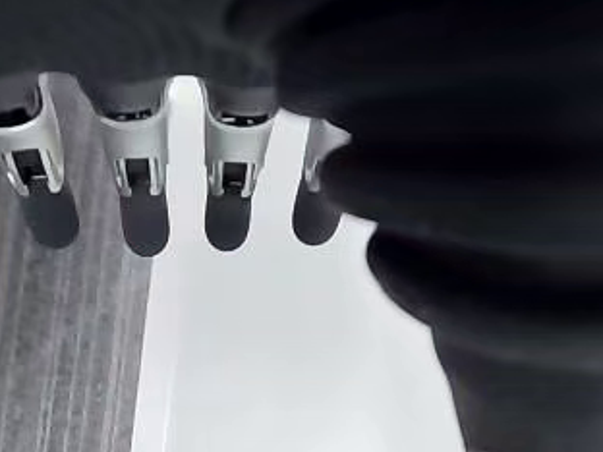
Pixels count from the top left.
point (598, 78) camera depth (cm)	5.4
point (370, 449) depth (from camera) (cm)	30.8
point (486, 101) distance to camera (cm)	5.8
depth margin point (93, 360) over point (58, 16) (cm)	49.4
depth of point (370, 103) (cm)	6.5
real distance point (486, 101) to point (58, 16) (cm)	5.4
